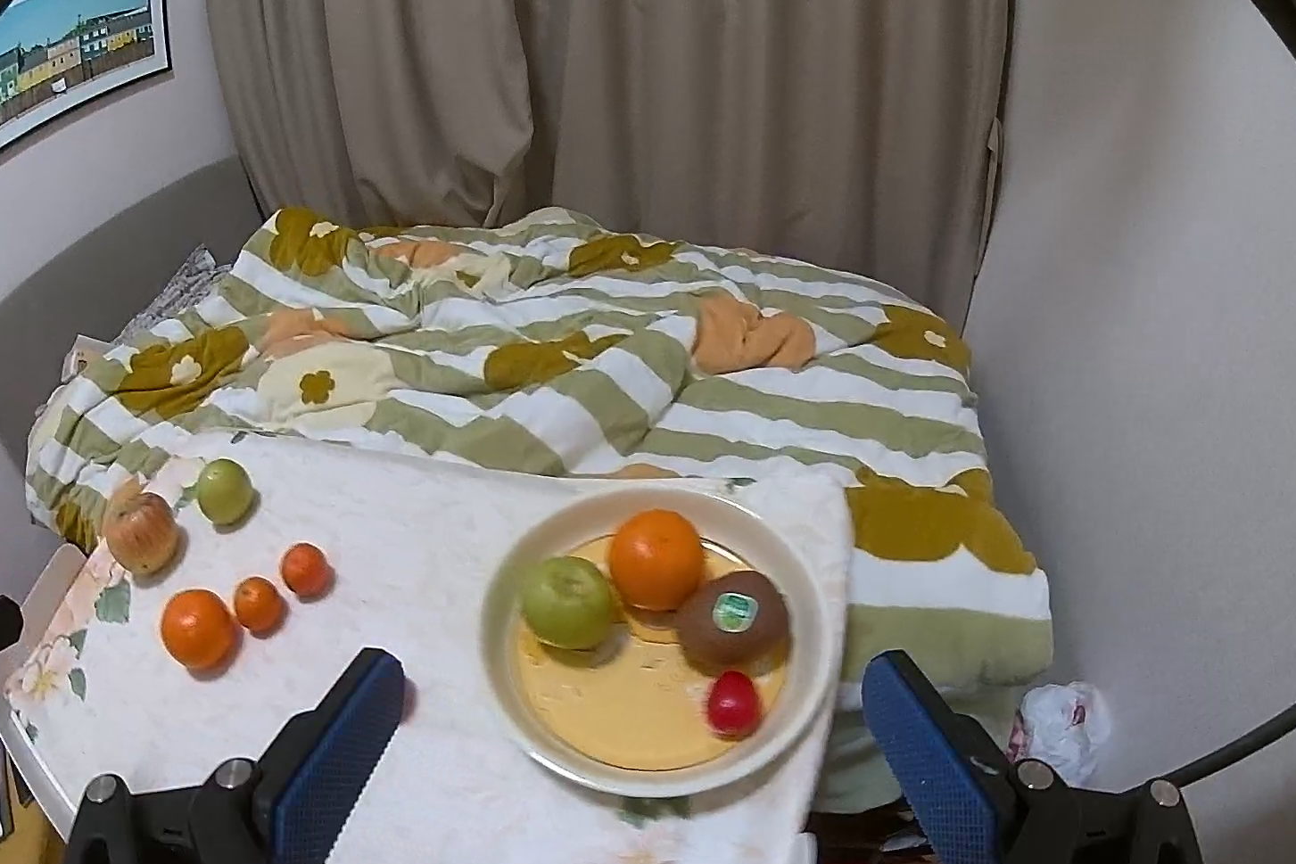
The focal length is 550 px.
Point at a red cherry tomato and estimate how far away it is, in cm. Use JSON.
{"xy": [734, 708], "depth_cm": 25.8}
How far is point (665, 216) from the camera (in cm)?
129.7
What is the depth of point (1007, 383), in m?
0.878
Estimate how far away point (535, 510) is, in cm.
39.3
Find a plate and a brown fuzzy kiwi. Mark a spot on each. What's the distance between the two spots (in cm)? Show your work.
Plate: at (724, 522), depth: about 35.1 cm
Brown fuzzy kiwi: at (734, 619), depth: about 27.5 cm
Offset across the image: about 4.8 cm
Depth offset = 35.1 - 27.5 = 7.6 cm
Straight-line distance = sqrt(offset across the image^2 + depth offset^2) = sqrt(4.8^2 + 7.6^2) = 9.0 cm
